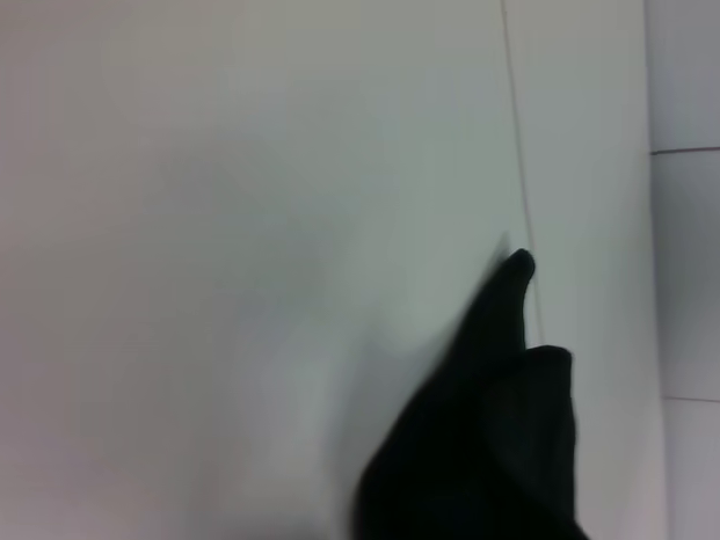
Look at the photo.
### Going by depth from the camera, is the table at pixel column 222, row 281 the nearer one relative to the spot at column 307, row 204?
Yes.

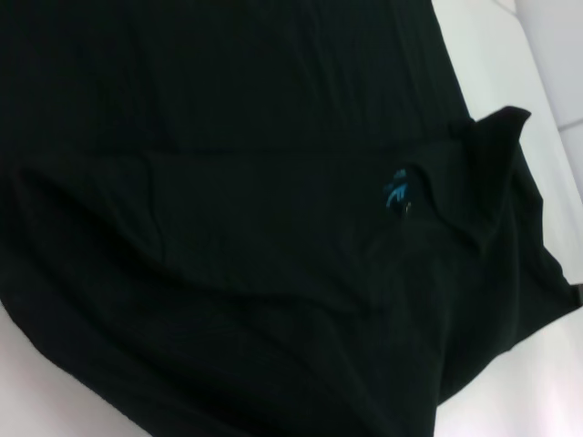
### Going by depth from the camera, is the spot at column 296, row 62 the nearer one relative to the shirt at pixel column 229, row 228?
No.

